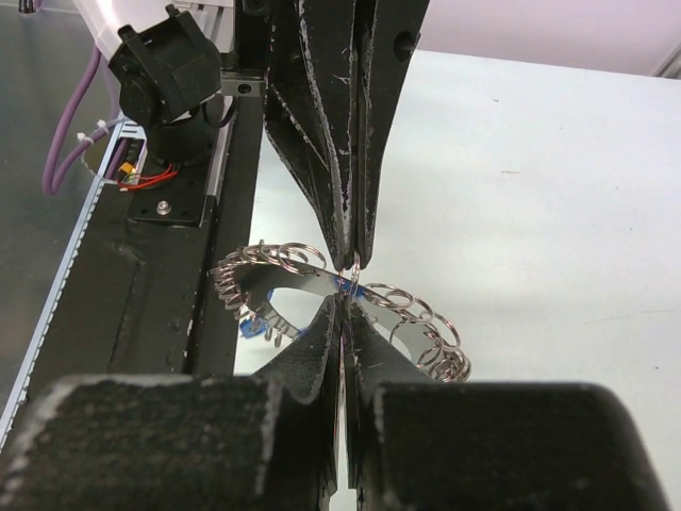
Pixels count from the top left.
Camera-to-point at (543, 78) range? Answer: 0.639 m or so.
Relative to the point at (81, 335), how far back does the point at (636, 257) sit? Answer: It's 0.124 m deeper.
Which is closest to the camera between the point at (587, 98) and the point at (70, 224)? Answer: Pretty sure it's the point at (70, 224).
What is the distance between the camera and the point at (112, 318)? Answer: About 0.367 m from the camera.
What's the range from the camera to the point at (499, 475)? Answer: The point at (499, 475) sits about 0.030 m away.
